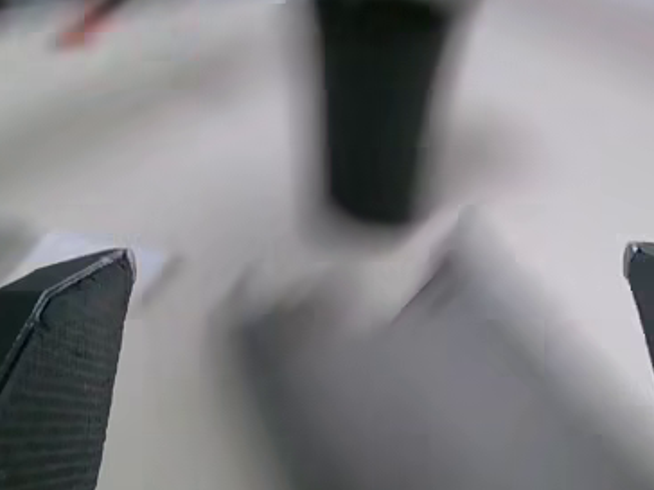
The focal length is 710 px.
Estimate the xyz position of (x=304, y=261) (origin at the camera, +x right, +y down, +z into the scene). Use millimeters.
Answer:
(-11, 8, 341)

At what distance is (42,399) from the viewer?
6.9 cm

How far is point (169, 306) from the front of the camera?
1.024 feet

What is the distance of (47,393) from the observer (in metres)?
0.07

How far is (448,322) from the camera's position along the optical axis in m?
0.30

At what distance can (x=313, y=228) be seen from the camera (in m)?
0.36

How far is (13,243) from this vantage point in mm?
354

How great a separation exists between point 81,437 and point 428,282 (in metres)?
0.26

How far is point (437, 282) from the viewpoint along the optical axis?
32.5cm

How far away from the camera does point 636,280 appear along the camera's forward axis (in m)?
0.10

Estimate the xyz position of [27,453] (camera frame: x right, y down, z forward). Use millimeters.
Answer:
(-28, 19, 66)

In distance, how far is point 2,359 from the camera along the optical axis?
6.4cm

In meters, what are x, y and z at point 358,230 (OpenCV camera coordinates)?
(0.016, -0.007, 0.358)
